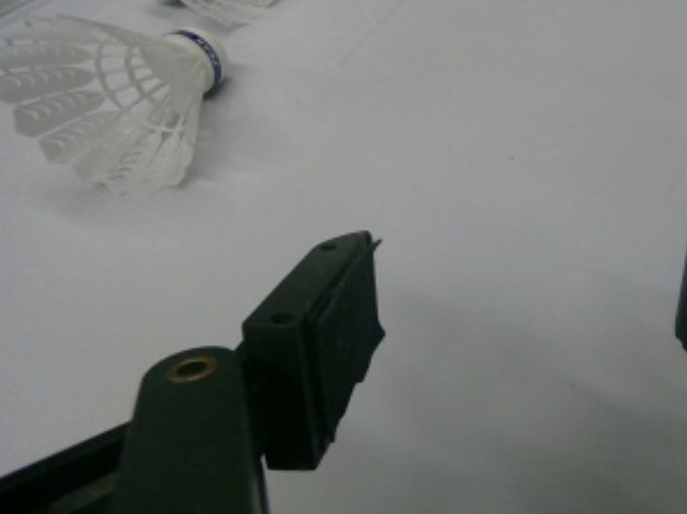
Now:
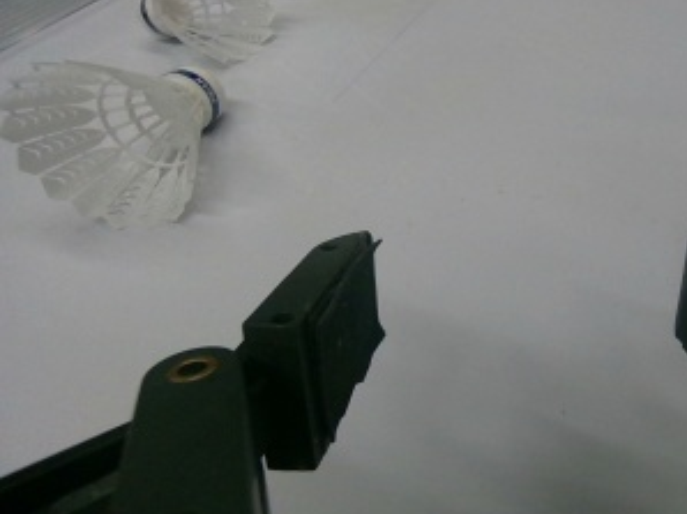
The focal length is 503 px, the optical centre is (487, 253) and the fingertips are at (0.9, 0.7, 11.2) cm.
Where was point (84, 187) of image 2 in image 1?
[84, 151]
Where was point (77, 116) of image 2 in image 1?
[74, 77]
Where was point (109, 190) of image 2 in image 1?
[109, 154]
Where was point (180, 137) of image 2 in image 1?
[182, 101]
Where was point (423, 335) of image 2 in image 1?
[425, 321]
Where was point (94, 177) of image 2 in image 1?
[94, 141]
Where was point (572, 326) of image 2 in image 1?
[578, 311]
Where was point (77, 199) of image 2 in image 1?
[77, 163]
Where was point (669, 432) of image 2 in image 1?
[673, 422]
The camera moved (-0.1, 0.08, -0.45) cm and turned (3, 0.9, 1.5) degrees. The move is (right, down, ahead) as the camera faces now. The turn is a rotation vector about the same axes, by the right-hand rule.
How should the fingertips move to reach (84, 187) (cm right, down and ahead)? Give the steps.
Match in image 1: (84, 151)
Lens distortion: small
Without the rotation = (84, 151) rotated by (-3, -0.9, -1.5) degrees = (72, 188)
Shift in x = 72 - 84 = -12 px
Pixels from centre = 72 - 487 = -415 px
Depth = (focal length · move right - pixels from centre · move ahead) / shift = (503 · (-0.1) - (-415) · (-0.45)) / (-12) = (-50.3 - 186.75) / (-12) = -237.05 / (-12) = 19.8 cm
Right of the camera ≈ -16.1 cm
Down from the camera ≈ -2.6 cm
From the fingertips = (right, down, depth) - fingertips = (-16.1, -2.6, 19.8) - (0.9, 0.7, 11.2) = (-17.0, -3.3, 8.6) cm
Would the fingertips close on that exact spot? no
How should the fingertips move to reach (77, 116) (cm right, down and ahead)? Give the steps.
Match in image 1: (74, 77)
Lens distortion: small, but the parallax is too slight for a reliable depth
Depth by eye ≈ 18.7 cm
Right of the camera ≈ -15.5 cm
Down from the camera ≈ -5.1 cm
From the fingertips = (right, down, depth) - fingertips = (-15.5, -5.1, 18.7) - (0.9, 0.7, 11.2) = (-16.4, -5.8, 7.5) cm
Would the fingertips close on that exact spot? no
